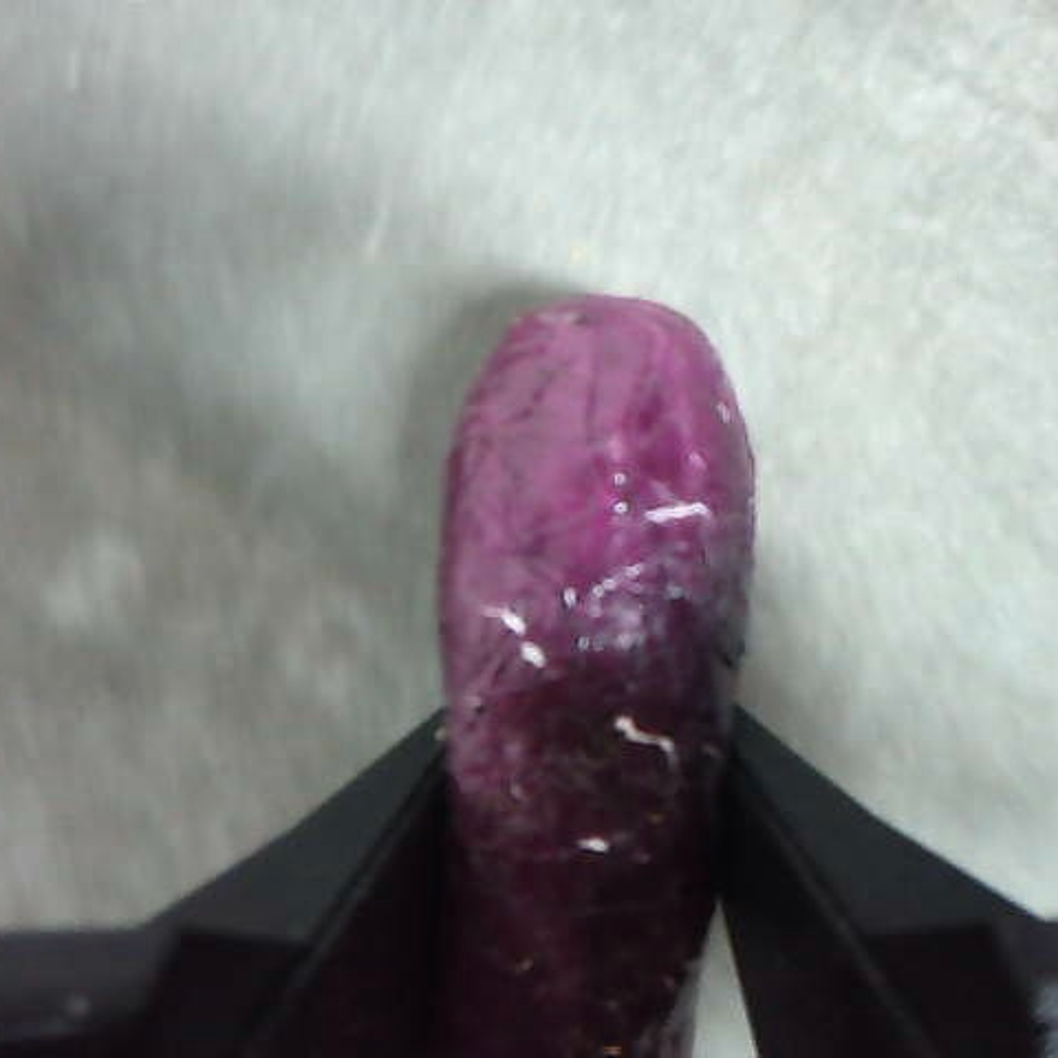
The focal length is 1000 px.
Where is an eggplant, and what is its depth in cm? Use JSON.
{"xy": [596, 662], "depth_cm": 9.7}
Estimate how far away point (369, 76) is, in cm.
16.1
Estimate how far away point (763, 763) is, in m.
0.110
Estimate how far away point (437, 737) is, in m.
0.117
